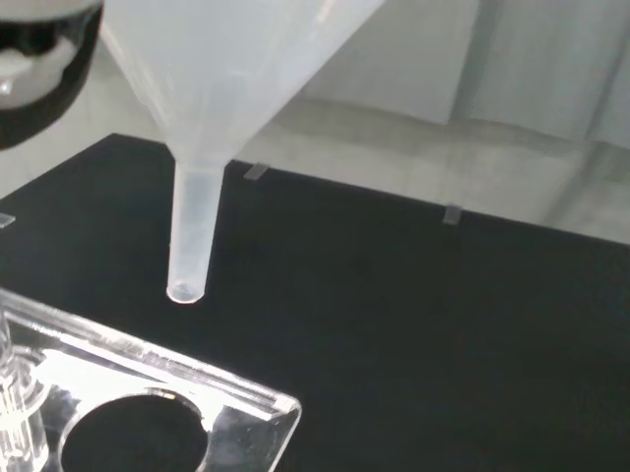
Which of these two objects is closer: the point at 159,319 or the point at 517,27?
the point at 159,319

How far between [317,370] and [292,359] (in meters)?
0.022

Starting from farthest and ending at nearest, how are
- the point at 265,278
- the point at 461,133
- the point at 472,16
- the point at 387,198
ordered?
the point at 461,133 → the point at 472,16 → the point at 387,198 → the point at 265,278

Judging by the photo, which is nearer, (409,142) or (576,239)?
(576,239)

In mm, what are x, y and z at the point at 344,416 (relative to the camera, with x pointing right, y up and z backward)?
(19, -131, -438)

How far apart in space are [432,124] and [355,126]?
12.2 centimetres

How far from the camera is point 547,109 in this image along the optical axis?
0.907 m

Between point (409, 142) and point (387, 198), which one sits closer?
point (387, 198)

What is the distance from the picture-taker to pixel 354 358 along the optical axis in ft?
1.607

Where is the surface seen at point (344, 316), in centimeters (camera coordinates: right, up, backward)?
(2.3, -7.1, -53.3)

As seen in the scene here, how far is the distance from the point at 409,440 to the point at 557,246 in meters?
0.341

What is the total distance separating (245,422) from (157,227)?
450 mm

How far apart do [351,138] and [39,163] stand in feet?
1.963

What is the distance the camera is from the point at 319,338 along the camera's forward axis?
50.5 cm

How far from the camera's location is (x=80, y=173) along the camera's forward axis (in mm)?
704

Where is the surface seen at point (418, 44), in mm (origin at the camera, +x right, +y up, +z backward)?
(148, 283, -889)

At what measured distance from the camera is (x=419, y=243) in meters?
0.647

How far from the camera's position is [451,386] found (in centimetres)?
47.4

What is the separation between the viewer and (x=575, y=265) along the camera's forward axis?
64.0cm

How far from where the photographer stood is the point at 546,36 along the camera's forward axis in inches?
33.66

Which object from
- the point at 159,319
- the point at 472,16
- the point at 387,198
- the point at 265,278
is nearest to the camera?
the point at 159,319

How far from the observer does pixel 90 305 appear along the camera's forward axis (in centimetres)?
51.3

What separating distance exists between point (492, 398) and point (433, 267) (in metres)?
0.172
